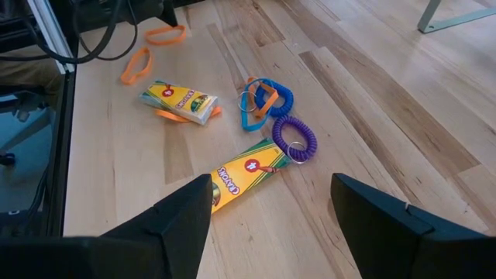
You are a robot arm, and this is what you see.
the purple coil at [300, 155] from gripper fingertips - 15.6 centimeters
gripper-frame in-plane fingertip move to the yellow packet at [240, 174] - Left: 2.4 centimeters; down: 6.3 centimeters
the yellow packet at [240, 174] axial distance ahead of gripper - 12.1 centimeters
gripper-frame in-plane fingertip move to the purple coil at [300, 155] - Right: 3.7 centimeters; down: 5.2 centimeters
